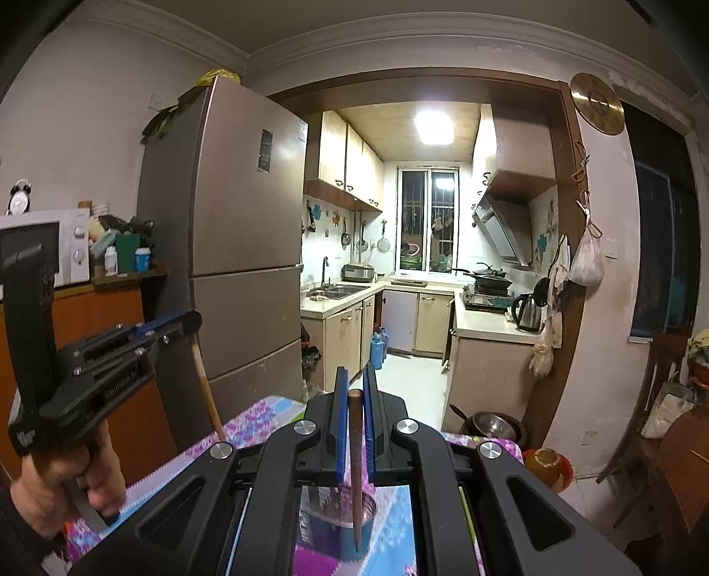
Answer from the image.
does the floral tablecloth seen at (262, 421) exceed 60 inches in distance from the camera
No.

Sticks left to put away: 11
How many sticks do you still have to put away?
I still have 11 sticks to put away.

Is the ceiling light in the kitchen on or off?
The ceiling light is on.

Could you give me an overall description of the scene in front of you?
You are looking across a table with a colourful floral covering towards a small, lit kitchen. A tall fridge stands on the left, and the kitchen beyond has pale cabinets, a sink, a stove and a window at the back. A hand holding a black device is visible on the left side.

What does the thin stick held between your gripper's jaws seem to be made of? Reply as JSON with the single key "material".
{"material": "wood"}

